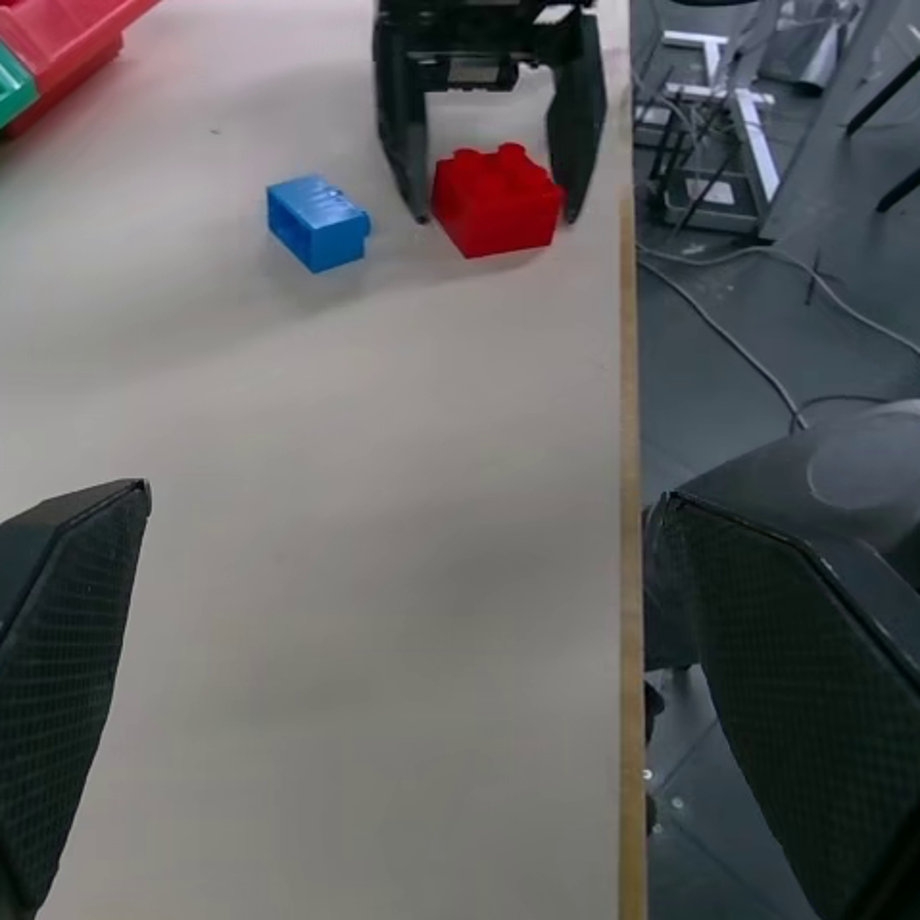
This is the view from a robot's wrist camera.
Ignore everything else; how wide is the red block seen at (496, 202)?
1) 7 centimeters 2) 4 centimeters
2
How long is the blue block seen at (317, 221)?
1) 6 centimeters 2) 4 centimeters
2
What's the camera's distance to the red block seen at (496, 202)?
1) 108 centimeters 2) 50 centimeters 3) 11 centimeters 4) 23 centimeters
4
camera to the blue block seen at (317, 221) distance pls
1) 34 centimeters 2) 23 centimeters
2
